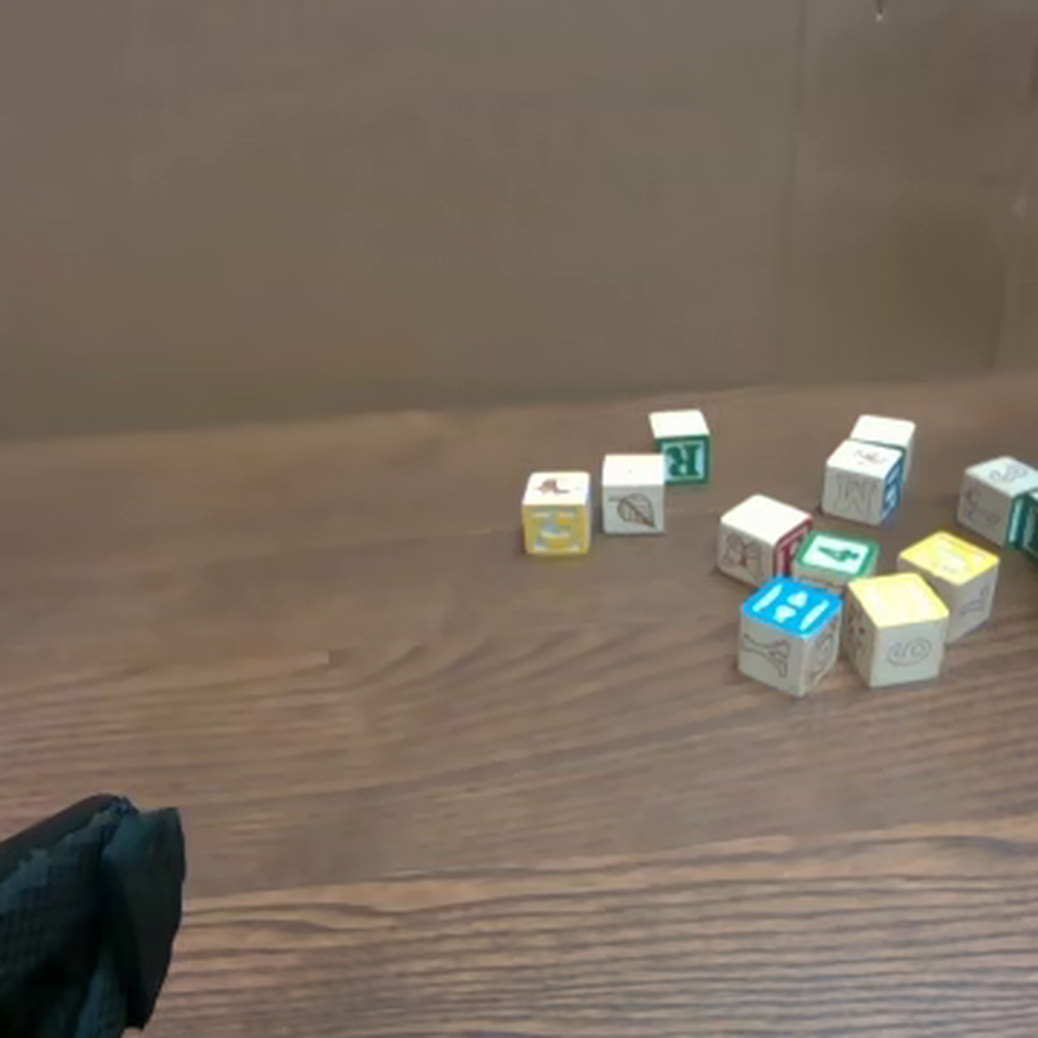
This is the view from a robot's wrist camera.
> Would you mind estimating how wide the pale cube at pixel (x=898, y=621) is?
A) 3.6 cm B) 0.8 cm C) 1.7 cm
A) 3.6 cm
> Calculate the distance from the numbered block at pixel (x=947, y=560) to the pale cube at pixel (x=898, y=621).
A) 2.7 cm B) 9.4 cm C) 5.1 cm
C) 5.1 cm
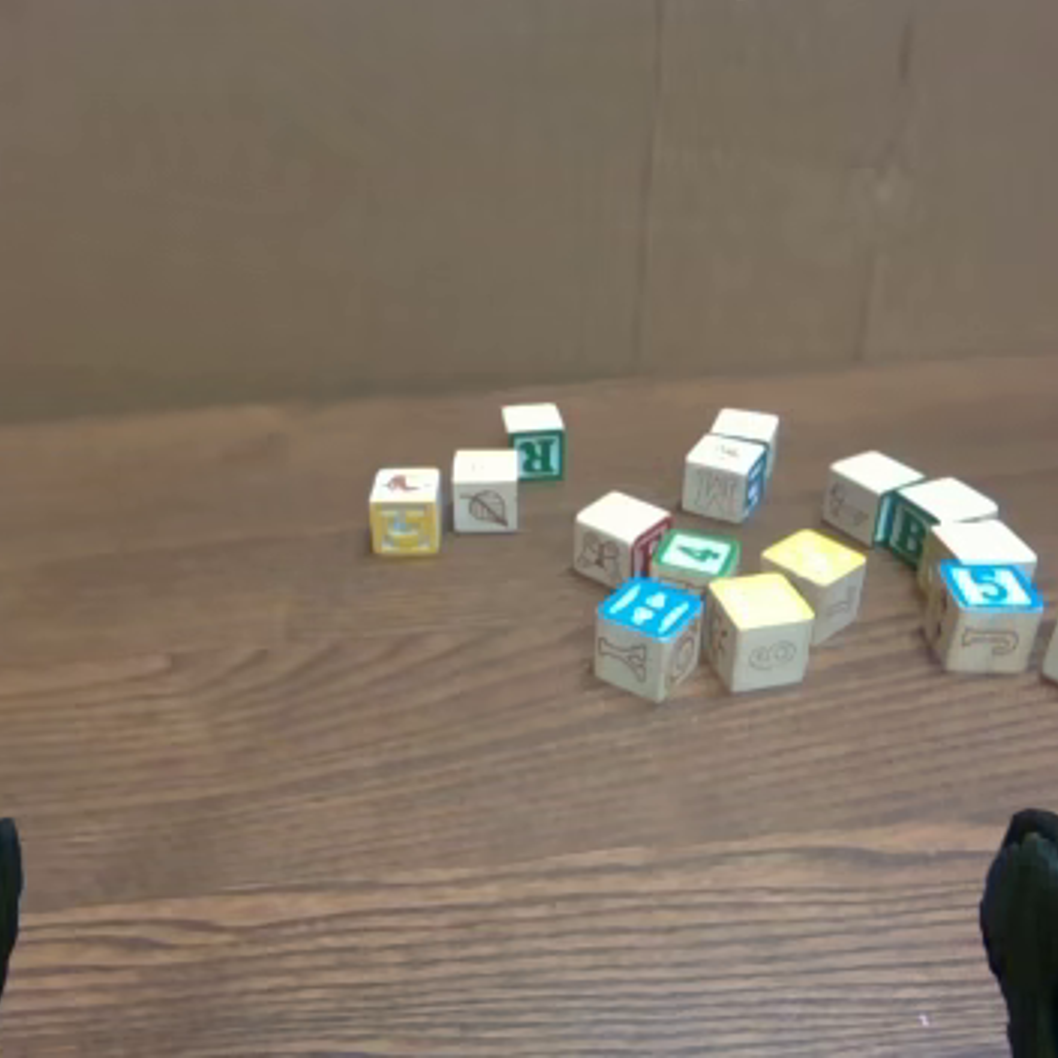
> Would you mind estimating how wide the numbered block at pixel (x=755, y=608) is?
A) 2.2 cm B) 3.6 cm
B) 3.6 cm
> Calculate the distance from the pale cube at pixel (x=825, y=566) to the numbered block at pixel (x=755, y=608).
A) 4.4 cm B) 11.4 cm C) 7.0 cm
A) 4.4 cm
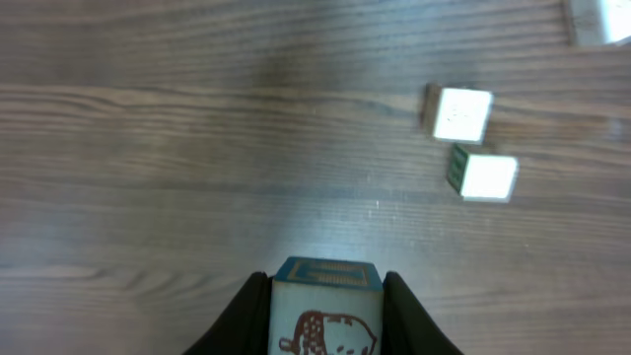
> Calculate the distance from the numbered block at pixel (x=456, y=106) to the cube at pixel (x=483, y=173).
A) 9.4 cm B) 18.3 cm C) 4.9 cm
C) 4.9 cm
